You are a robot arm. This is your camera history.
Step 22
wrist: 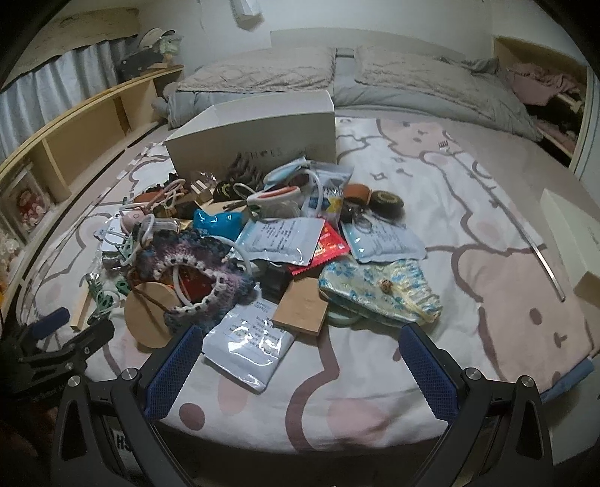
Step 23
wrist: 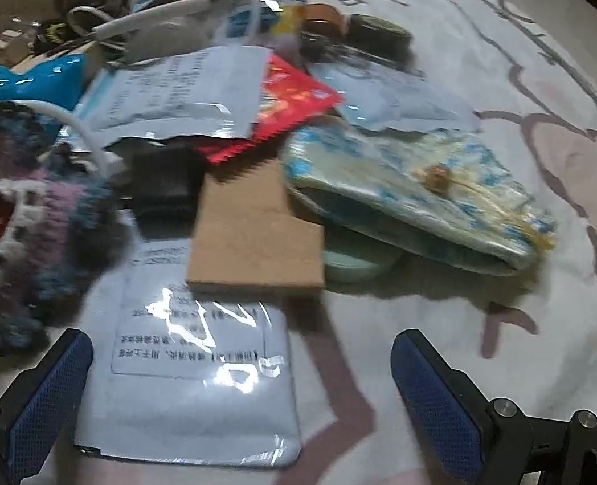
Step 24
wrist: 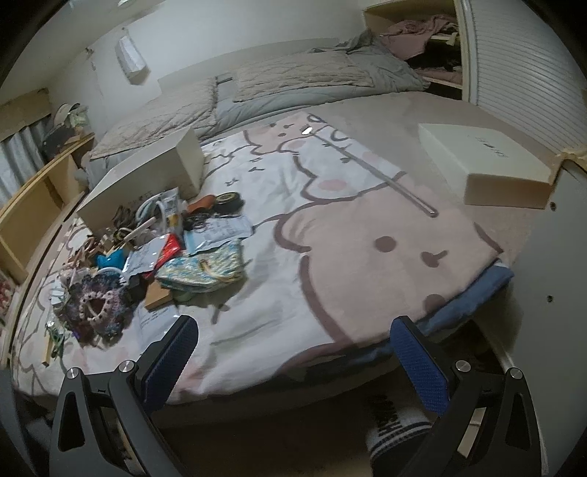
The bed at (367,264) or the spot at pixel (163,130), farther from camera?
the spot at pixel (163,130)

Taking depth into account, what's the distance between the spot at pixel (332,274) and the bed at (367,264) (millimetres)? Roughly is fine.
36 millimeters

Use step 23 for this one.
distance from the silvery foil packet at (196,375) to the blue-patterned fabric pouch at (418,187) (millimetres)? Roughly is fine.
99 millimeters

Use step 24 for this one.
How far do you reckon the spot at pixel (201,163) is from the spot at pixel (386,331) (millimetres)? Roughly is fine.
572 millimeters

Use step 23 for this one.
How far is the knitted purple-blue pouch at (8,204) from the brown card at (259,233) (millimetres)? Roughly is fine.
92 millimeters

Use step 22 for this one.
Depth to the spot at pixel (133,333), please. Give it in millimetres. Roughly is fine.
176 millimeters

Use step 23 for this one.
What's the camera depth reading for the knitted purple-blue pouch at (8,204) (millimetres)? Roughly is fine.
94 millimeters

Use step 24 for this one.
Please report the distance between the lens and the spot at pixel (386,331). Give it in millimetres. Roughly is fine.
163 millimeters

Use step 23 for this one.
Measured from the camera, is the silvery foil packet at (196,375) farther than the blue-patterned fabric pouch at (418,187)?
no

